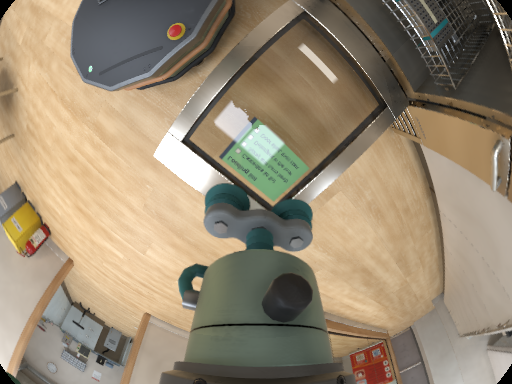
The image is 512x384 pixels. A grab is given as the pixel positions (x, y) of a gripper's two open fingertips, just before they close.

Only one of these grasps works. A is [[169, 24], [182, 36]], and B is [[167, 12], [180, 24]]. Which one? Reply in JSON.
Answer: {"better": "A", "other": "finger_hits_object"}

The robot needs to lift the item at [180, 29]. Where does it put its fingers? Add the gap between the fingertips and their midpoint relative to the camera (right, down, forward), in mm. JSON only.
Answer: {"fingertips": [[168, 24], [183, 37]], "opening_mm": 63, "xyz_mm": [-188, -377, 289]}

